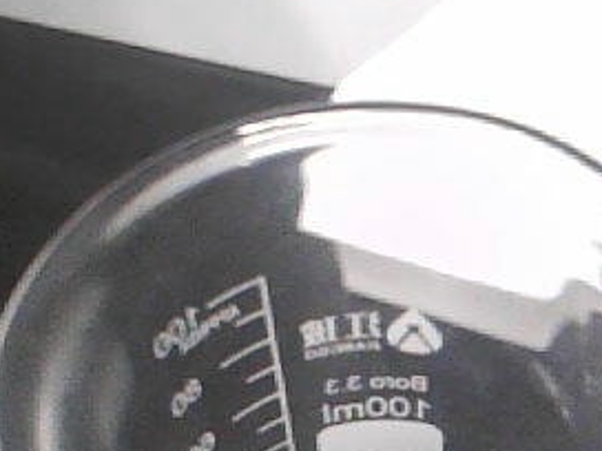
Let me know the depth of point <291, 407>. Roughly is fine. Use a full sentence.

The range from the camera to point <291, 407> is 5 inches.

quick q: point <364, 348> under 10 inches from the cam?

yes

I'd like the distance from the camera to point <82, 449>. Roughly is fine. Use a full sentence.

The distance between the lens and point <82, 449> is 4 inches.

For this image, determine the depth of point <23, 193>. Roughly is fine. Use a full sentence.

Looking through the camera, point <23, 193> is about 29 inches away.

What's the depth of point <182, 436> in this frame? Roughly is fine. Use a full sentence.

In this image, the depth of point <182, 436> is roughly 5 inches.

Give me the range from the camera to point <5, 135>. Roughly is fine. Use a full sentence.

The z-distance from the camera to point <5, 135> is 32 inches.

Give the depth of point <288, 253> relative to the camera. Roughly is fine. Use a full sentence.

Looking through the camera, point <288, 253> is about 5 inches away.

